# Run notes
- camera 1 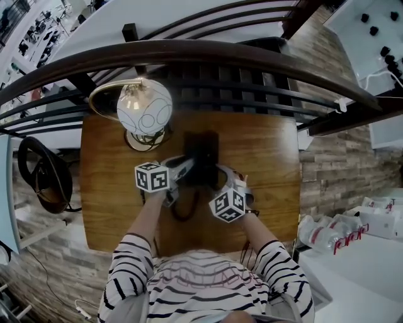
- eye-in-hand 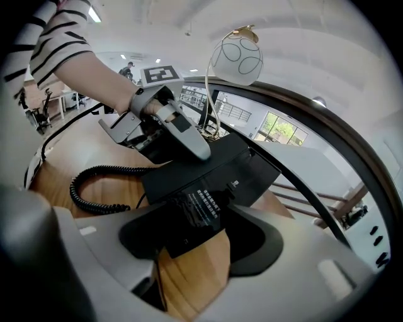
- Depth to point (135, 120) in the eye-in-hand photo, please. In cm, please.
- Looks like 12.1 centimetres.
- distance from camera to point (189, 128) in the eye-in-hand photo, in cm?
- The camera is 13.4 centimetres from point (189, 128) in the eye-in-hand photo.
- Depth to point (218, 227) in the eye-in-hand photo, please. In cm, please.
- It's about 11.6 centimetres away.
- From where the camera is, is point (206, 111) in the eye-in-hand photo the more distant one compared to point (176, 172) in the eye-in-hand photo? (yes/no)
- Yes.
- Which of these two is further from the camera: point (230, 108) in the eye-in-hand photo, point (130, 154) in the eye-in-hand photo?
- Point (230, 108) in the eye-in-hand photo.
